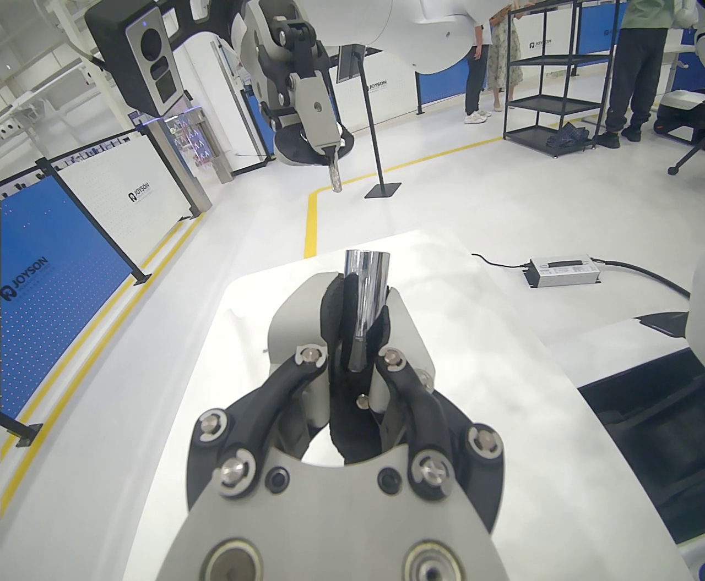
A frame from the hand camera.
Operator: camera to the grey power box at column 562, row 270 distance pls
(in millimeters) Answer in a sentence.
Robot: The grey power box at column 562, row 270 lies at roughly 1151 millimeters from the camera.
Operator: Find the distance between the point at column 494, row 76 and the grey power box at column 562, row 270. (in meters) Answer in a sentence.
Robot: The point at column 494, row 76 and the grey power box at column 562, row 270 are 3.665 meters apart.
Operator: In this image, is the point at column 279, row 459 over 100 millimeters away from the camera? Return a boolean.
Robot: false
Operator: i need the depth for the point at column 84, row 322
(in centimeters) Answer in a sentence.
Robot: From where the picture was taken, the point at column 84, row 322 is about 191.4 centimeters away.
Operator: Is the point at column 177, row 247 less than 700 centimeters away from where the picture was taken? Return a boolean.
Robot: true
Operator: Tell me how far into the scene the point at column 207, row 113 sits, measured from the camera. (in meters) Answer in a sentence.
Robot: The point at column 207, row 113 has a depth from the camera of 4.167 meters.
